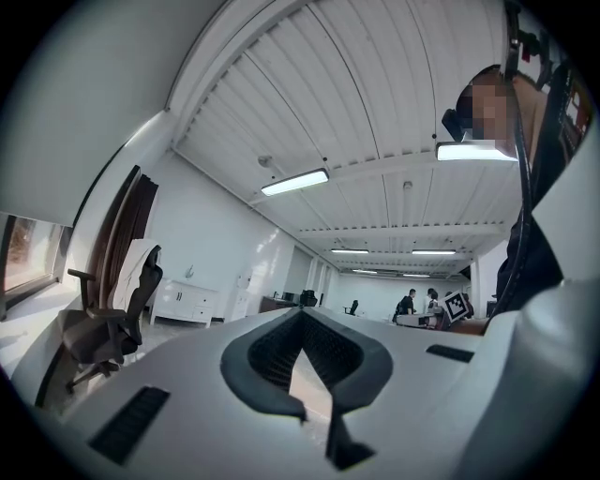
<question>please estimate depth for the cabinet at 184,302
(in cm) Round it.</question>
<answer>178 cm</answer>
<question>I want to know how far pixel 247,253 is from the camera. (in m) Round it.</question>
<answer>3.37 m</answer>
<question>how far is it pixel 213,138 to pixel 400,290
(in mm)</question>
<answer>7095 mm</answer>
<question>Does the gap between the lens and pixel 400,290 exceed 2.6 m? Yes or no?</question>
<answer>yes</answer>
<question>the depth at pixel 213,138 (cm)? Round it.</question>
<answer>182 cm</answer>
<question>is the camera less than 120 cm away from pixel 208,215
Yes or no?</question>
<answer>no</answer>
